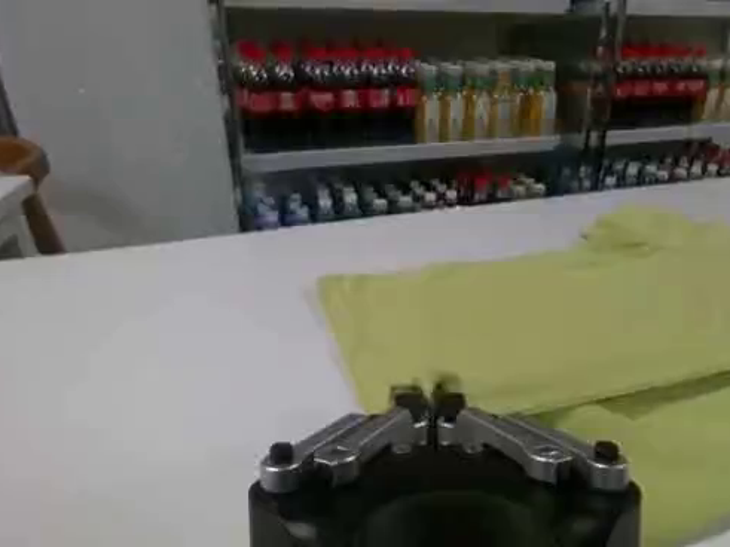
the shirt near (590, 320) camera depth: 34.9 centimeters.
the surface at (684, 124) vs the surface at (81, 492) farther: The surface at (684, 124).
the surface at (586, 60) z distance from camera: 125.7 centimeters.
depth at the surface at (37, 360): 33.1 centimeters.
nearer of the surface at (339, 130) and the surface at (69, 79): The surface at (339, 130).
camera depth of the surface at (546, 303): 37.2 centimeters.
range the surface at (69, 79) to the surface at (586, 60): 149.2 centimeters.
range the shirt near (590, 320) to the surface at (546, 303): 3.6 centimeters.
